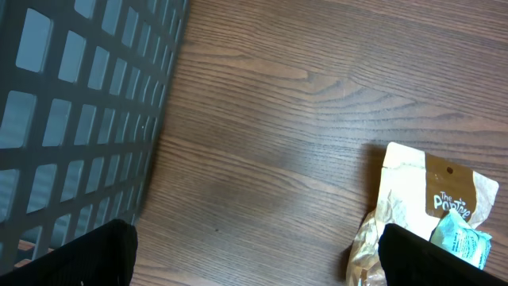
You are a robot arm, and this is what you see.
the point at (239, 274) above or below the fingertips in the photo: below
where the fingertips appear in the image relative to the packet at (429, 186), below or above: below
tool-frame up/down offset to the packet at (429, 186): 79 mm down
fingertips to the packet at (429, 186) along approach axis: 141 mm
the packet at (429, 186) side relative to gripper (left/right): right
